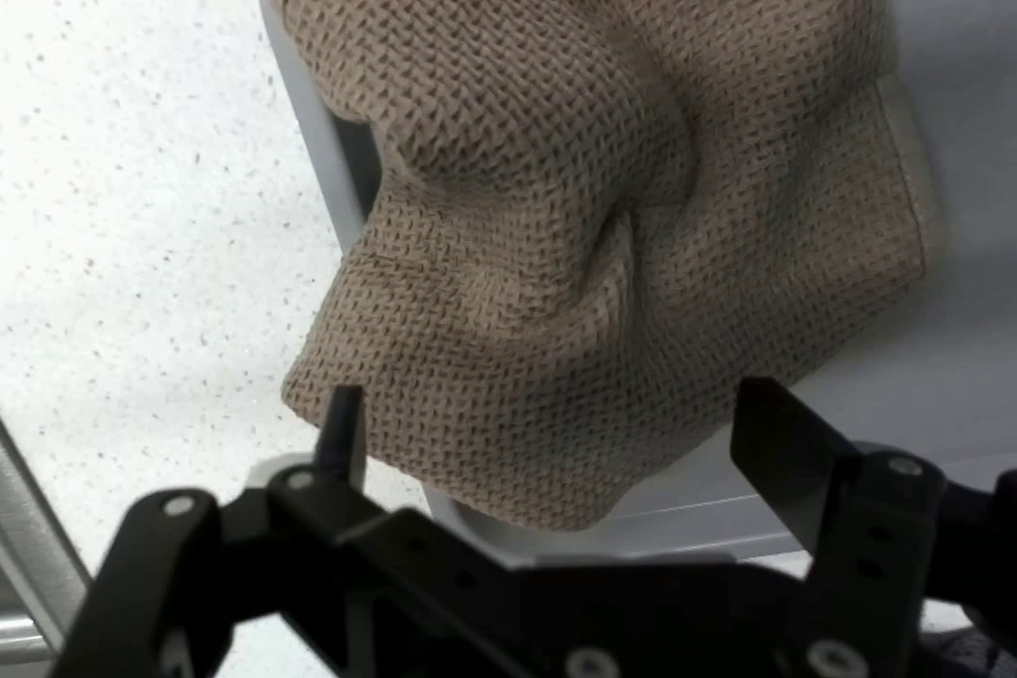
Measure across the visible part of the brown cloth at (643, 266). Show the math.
True size ≈ 19.7 cm
Edge pixels: (340, 266), (931, 266)
Apparent size = 931 - 340 = 591 px
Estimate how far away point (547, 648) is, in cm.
7.1
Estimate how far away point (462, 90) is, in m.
0.176
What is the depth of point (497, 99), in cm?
17.8
